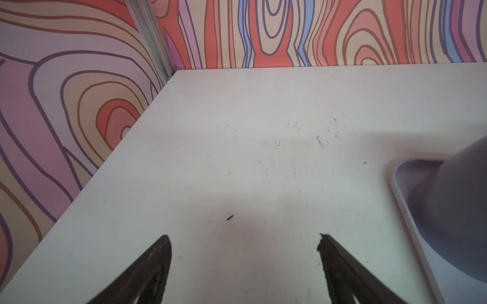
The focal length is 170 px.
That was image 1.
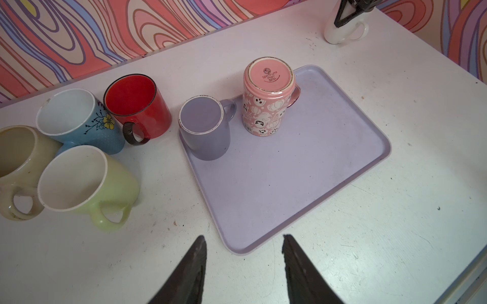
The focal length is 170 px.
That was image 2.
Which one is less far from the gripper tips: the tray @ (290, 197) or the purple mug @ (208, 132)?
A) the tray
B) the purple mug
B
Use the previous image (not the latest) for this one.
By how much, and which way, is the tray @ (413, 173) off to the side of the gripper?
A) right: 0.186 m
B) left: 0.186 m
A
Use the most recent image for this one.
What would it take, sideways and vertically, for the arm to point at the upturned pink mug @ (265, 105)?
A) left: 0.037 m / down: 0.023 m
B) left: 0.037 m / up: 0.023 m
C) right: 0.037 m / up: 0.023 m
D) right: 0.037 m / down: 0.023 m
C
